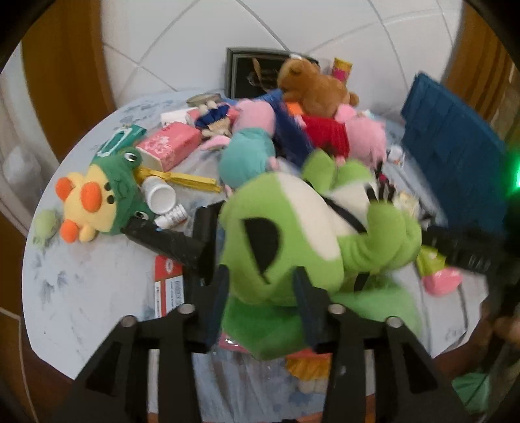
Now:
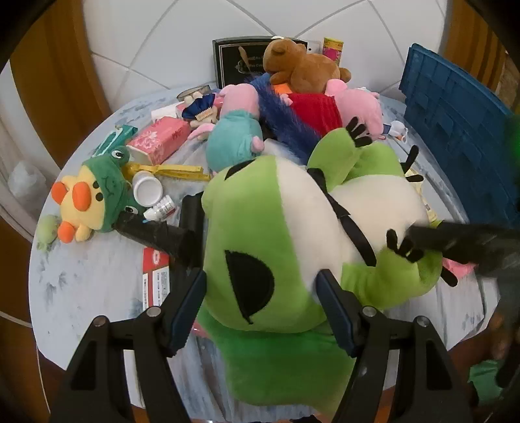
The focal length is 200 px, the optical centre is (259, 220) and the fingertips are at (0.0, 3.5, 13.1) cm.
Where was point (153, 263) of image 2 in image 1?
[166, 271]
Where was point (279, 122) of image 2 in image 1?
[291, 142]
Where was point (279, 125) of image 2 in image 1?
[291, 145]
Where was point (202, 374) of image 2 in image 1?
[214, 378]
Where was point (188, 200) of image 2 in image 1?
[202, 212]
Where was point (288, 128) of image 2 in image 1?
[300, 150]
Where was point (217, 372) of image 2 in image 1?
[228, 376]
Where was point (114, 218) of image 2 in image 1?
[124, 222]
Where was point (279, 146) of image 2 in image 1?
[288, 165]
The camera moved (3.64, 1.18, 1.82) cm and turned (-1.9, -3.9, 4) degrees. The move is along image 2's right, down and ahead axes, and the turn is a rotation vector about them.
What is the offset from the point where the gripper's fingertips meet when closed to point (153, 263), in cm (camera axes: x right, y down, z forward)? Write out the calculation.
Match in image 1: (166, 271)
Lens distortion: too large to triangulate
Estimated depth ~ 23.1 cm
Right of the camera ~ -13.8 cm
Down from the camera ~ 5.6 cm
From the fingertips = (right, down, depth) - fingertips = (-13.8, 5.6, 23.1) - (0.0, 3.5, 13.1) = (-13.8, 2.1, 10.0) cm
Between the fingers? no
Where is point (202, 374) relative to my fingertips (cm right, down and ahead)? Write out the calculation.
Match in image 1: (214, 378)
Lens distortion: too large to triangulate
Estimated depth ~ 17.8 cm
Right of the camera ~ -6.7 cm
Down from the camera ~ 18.1 cm
From the fingertips = (right, down, depth) - fingertips = (-6.7, 18.1, 17.8) - (0.0, 3.5, 13.1) = (-6.7, 14.6, 4.7) cm
Between the fingers? no
